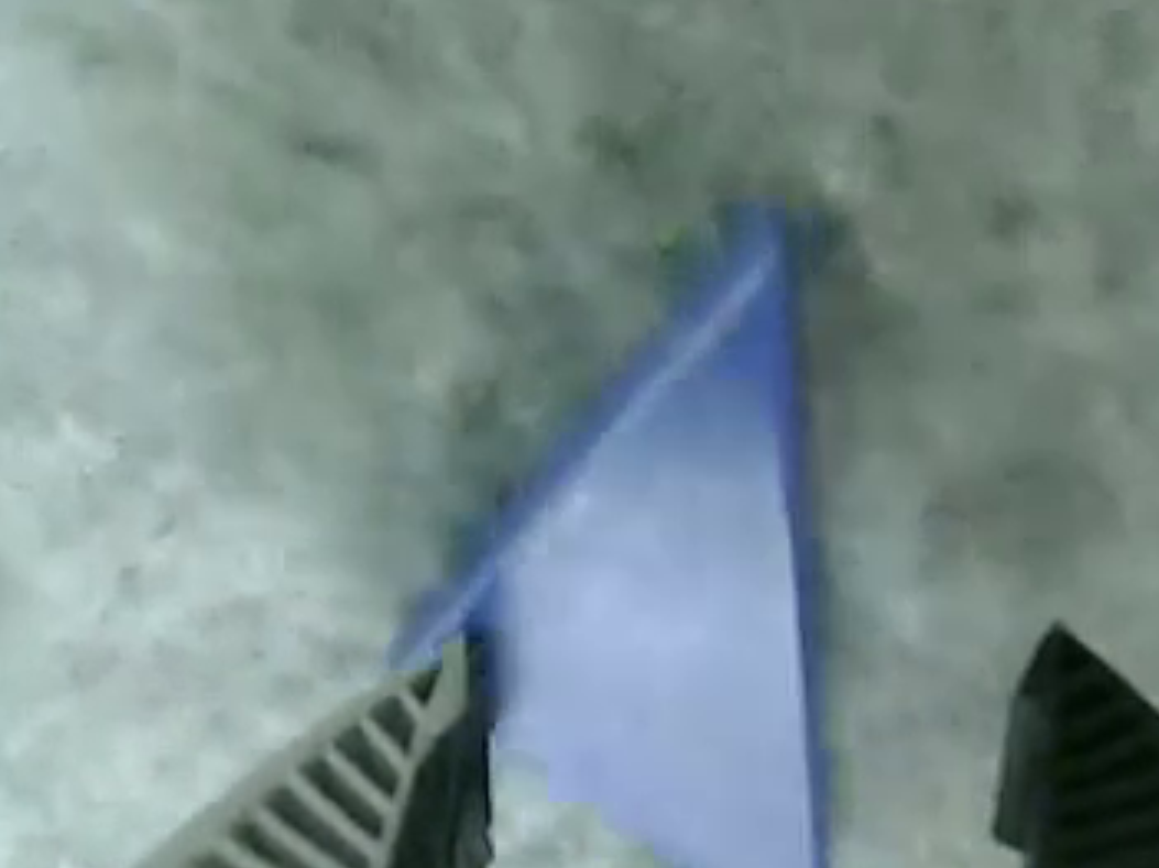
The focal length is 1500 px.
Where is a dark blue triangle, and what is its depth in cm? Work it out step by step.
Pixel: (662, 608)
Opposite edges: (438, 586), (821, 576)
Size in pixels = √((821 - 438)² + (586 - 576)²) = 383 px
Actual size ≈ 3.2 cm
Distance from the camera = focal length × actual size / size in pixels = 1500 × 3.2 / 383 = 12.5 cm
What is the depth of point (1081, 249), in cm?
11.3
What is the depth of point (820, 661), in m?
0.13
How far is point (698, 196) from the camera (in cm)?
10.8
